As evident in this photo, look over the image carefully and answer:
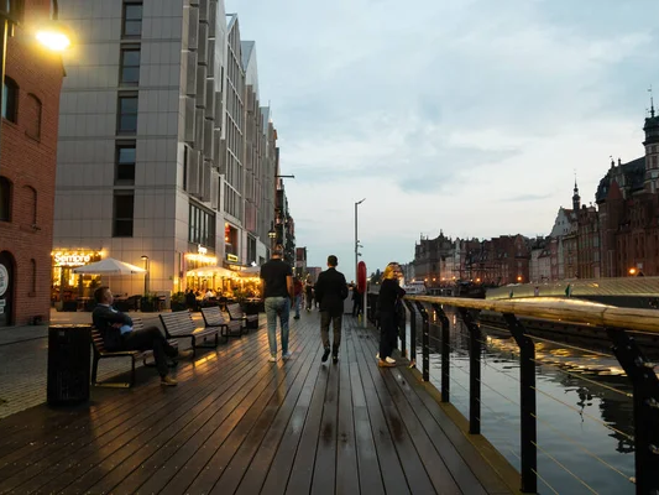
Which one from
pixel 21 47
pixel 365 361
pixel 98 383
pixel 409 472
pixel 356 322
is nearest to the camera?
pixel 409 472

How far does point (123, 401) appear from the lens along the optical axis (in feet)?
20.6

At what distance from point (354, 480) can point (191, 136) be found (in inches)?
1234

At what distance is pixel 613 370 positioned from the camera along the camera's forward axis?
14.6 metres

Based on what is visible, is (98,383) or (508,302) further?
(98,383)

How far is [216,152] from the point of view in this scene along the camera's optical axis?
38660 millimetres

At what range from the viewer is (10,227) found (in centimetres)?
1750

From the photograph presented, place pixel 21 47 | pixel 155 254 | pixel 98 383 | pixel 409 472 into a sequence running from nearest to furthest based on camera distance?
pixel 409 472 → pixel 98 383 → pixel 21 47 → pixel 155 254

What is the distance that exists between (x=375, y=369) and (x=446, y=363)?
2950 mm

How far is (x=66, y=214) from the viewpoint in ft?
103

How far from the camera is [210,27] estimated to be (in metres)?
37.4

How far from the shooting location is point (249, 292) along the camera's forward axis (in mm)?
42152

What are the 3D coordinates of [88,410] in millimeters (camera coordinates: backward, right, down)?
(-5814, -2615, 1764)

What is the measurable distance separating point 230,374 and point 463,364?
26.1ft

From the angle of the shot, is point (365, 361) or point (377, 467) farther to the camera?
point (365, 361)

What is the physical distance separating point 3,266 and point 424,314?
15156mm

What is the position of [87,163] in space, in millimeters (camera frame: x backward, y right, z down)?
(-31608, -14287, -4923)

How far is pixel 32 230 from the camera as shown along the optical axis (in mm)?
18862

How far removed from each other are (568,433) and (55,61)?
20561mm

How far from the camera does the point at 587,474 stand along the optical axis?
610 centimetres

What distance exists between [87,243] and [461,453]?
3114cm

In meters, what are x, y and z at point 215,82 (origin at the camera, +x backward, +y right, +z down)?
(-37.63, -8.02, -11.65)

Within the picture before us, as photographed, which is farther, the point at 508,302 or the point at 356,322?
the point at 356,322
